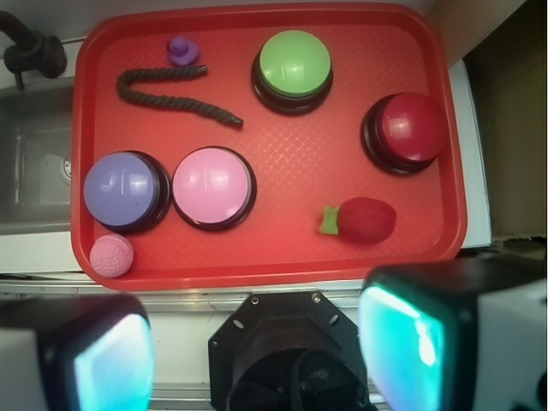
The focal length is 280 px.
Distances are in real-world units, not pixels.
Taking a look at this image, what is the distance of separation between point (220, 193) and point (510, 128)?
12.18 inches

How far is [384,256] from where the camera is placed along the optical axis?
11.42 inches

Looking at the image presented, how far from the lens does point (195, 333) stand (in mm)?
296

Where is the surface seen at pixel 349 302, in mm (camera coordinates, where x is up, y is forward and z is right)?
(-93, 280, 89)

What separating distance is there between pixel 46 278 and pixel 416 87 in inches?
18.20

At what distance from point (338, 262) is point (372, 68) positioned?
0.712ft

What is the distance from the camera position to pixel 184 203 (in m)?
0.271

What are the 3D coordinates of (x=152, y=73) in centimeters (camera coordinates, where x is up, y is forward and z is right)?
(14.9, 30.1, -11.7)

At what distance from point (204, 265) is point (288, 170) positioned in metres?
0.133

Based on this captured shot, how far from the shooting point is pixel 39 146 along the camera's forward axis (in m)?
0.308

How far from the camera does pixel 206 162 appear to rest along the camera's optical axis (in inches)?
10.79

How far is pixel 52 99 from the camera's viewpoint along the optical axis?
0.311 metres

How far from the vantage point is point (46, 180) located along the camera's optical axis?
305 mm

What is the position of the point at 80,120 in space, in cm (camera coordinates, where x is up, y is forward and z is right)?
(9.5, 29.0, -19.2)

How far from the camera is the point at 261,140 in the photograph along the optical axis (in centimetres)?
30.2

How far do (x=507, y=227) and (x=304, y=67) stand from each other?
275 mm

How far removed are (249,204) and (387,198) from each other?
146 mm

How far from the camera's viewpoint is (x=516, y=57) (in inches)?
9.88
